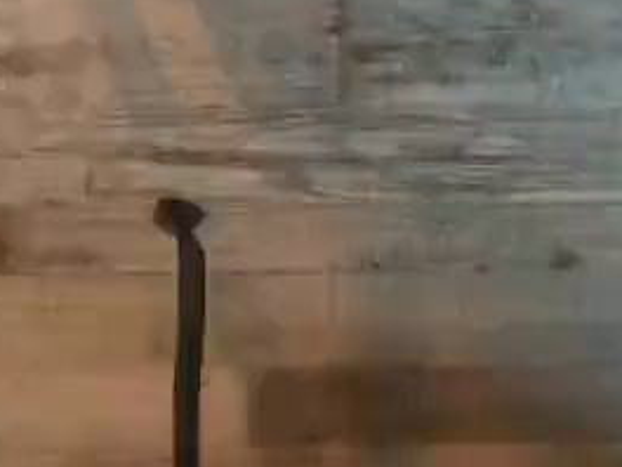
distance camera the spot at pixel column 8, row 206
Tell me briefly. Estimated at 1.03 m.
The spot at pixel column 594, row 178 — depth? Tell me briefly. Looks like 0.97 m.
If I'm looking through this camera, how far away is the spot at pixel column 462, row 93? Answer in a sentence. The depth is 0.99 m.
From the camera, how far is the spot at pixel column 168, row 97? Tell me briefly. 1.02 m from the camera.
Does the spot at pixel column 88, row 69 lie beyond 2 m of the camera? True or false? False
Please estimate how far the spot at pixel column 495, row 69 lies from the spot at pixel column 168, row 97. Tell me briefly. ~0.23 m
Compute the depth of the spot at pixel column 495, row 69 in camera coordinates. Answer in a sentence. It's 0.99 m away.
